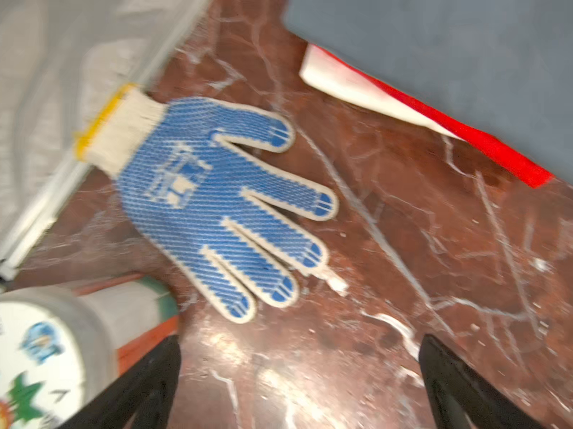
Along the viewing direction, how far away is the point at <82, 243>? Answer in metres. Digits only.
0.21
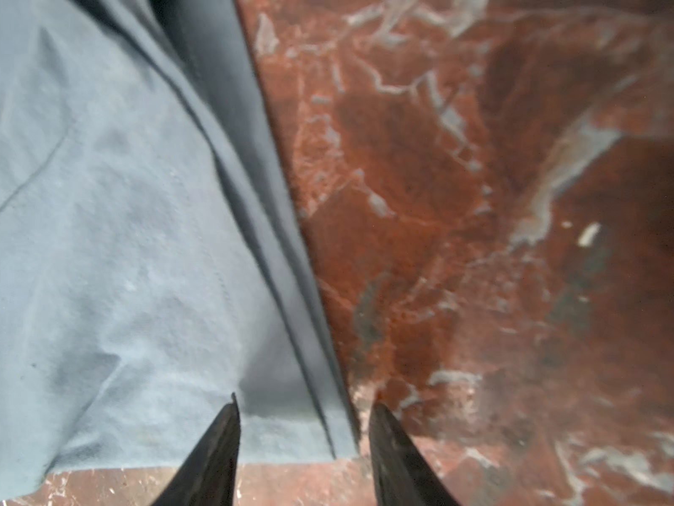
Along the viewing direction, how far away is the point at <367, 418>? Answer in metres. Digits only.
0.10
